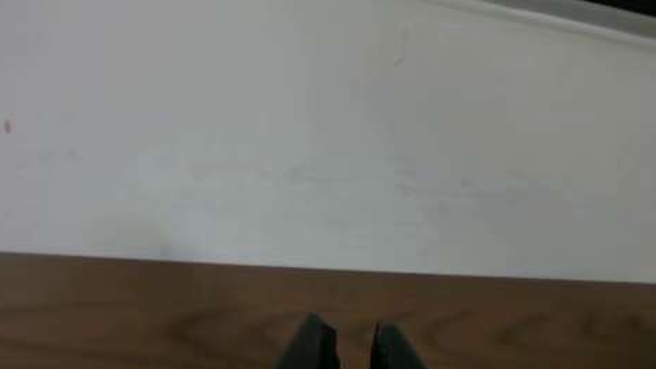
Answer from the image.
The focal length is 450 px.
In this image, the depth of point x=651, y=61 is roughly 47.7 cm.
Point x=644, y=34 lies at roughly 46.1 cm from the camera.
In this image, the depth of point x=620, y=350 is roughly 57.8 cm.
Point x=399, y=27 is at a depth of 42.6 cm.
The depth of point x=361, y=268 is 60.7 cm.
